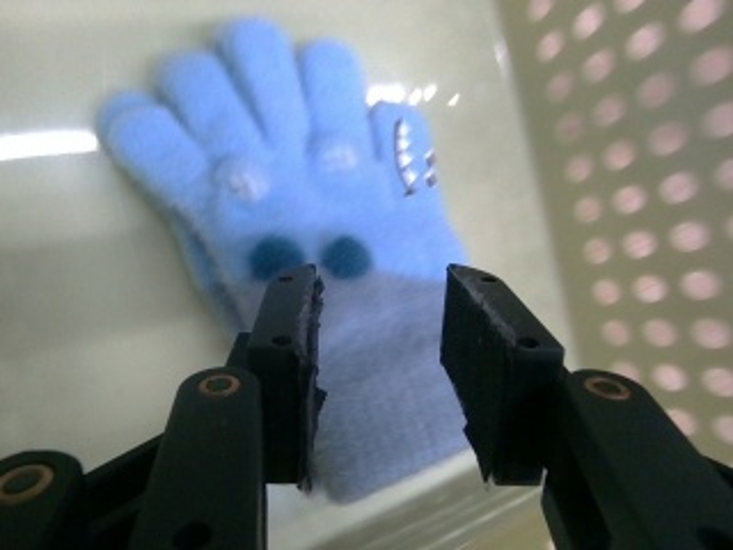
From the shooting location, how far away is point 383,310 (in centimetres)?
12.5

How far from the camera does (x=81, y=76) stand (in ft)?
0.439

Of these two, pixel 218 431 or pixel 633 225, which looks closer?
pixel 218 431

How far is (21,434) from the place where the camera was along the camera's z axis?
4.80 inches

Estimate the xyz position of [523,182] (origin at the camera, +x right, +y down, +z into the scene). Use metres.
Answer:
(0.061, -0.036, 0.197)

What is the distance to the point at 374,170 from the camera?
146 millimetres

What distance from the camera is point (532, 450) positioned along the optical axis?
0.078 m

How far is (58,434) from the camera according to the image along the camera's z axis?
0.412 feet

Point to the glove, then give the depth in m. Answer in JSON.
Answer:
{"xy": [312, 173], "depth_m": 0.136}

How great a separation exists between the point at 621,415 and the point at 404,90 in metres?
0.142

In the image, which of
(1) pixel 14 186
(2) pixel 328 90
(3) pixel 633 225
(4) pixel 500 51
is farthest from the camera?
(4) pixel 500 51

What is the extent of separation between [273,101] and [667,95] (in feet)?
0.382

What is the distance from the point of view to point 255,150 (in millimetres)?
132

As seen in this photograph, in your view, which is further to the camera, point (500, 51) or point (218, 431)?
point (500, 51)

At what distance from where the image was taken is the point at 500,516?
178 millimetres

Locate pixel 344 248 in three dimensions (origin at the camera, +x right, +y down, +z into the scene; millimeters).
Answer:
(-6, -7, 134)

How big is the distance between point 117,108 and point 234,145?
36 millimetres

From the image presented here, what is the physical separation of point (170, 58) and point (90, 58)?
0.022 metres
